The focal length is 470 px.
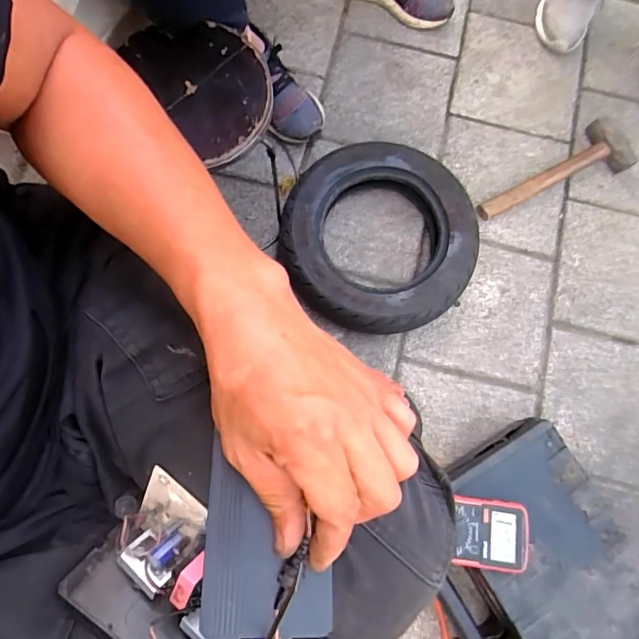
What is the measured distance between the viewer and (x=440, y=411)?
2.603 feet

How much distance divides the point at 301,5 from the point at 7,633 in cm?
106.4

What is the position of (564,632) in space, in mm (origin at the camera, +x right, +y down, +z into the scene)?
(330, 422, 631)

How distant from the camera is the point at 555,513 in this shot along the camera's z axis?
67.1 cm

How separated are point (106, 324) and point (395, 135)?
0.727 metres

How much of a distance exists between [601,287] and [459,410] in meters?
0.350

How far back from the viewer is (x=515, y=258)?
0.855 meters

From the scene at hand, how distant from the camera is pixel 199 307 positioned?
270mm

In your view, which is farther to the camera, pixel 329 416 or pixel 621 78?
pixel 621 78

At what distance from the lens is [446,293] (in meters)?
0.765

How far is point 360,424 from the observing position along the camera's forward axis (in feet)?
0.826

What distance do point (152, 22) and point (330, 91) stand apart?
383mm

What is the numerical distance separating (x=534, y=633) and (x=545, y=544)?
0.374 ft

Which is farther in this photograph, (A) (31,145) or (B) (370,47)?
(B) (370,47)

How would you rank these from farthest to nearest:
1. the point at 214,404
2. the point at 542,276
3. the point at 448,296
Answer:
the point at 542,276
the point at 448,296
the point at 214,404

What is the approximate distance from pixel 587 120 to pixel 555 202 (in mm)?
183

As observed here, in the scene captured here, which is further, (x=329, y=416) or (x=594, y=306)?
(x=594, y=306)

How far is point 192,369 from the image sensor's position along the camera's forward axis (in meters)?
0.336

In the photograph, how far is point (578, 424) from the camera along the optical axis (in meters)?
0.790

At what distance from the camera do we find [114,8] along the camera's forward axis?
1.943 ft

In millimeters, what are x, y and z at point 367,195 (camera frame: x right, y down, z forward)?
(90, -231, 871)

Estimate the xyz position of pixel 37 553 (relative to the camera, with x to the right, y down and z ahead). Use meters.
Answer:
(-0.192, 0.159, 0.319)

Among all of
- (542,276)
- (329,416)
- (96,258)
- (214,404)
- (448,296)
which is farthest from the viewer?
(542,276)
